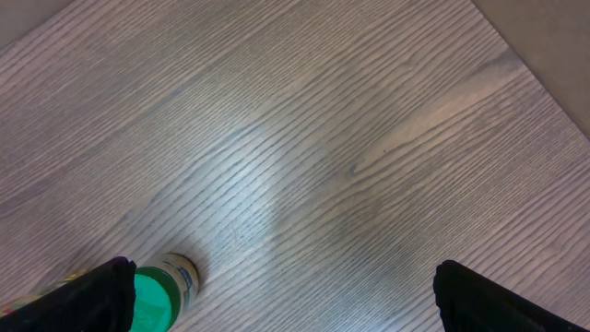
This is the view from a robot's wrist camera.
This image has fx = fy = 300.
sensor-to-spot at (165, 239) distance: 13.7 inches
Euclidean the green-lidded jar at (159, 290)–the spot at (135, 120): 8.0 inches
